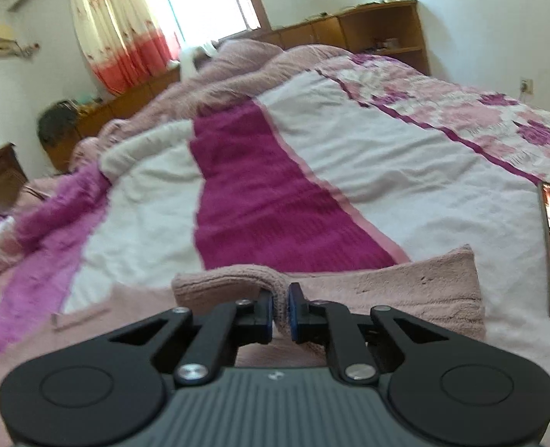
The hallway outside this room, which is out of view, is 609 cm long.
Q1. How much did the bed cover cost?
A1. Can't tell from the photo.

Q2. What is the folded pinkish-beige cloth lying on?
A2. It is lying on the bed.

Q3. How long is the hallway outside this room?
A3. 609 cm.

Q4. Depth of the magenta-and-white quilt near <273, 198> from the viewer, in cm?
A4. 38.3 cm

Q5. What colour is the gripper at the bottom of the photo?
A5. Black.

